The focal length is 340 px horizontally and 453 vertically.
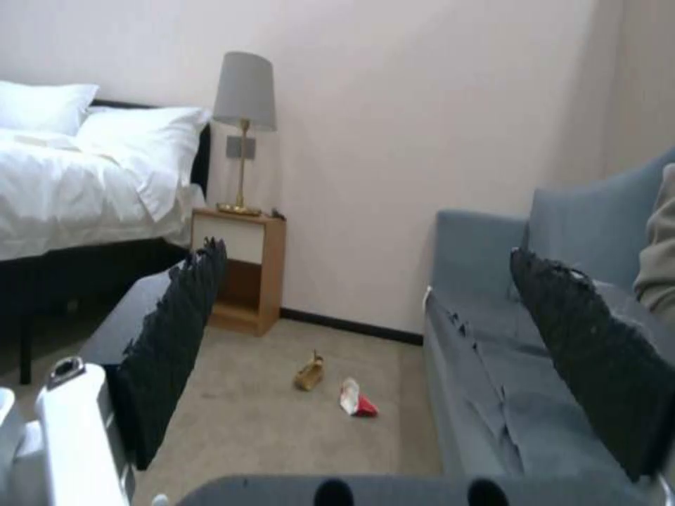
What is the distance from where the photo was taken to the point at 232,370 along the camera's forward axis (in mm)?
1368

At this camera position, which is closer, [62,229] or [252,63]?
[62,229]

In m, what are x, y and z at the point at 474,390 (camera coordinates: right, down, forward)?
(0.262, 0.199, 0.657)

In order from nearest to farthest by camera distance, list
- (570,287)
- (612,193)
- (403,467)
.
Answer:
(570,287) → (403,467) → (612,193)

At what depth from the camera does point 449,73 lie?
1.797 meters

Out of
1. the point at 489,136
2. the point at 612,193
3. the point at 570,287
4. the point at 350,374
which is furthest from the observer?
the point at 489,136

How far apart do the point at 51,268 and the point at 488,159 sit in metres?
1.879

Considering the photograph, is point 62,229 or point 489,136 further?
point 489,136

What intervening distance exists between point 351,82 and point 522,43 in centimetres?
87.6

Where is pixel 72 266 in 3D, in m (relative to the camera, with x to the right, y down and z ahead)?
(-0.908, 0.037, 1.168)

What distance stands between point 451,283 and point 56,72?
2.583 meters

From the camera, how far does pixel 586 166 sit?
1.713m

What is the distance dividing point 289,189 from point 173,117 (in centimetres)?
68.9

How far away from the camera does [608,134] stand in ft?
5.477

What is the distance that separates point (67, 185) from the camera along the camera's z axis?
107.3 cm

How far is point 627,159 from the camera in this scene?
1.509 m

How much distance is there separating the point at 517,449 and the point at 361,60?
1712mm

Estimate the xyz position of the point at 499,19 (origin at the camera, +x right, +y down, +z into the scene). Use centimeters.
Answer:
(81.9, -89.0, 174.1)

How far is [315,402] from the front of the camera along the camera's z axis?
1241mm

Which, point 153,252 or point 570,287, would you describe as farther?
point 153,252

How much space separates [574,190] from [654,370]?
1568mm

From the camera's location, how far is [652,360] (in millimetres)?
73

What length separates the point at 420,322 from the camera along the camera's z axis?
1898 millimetres
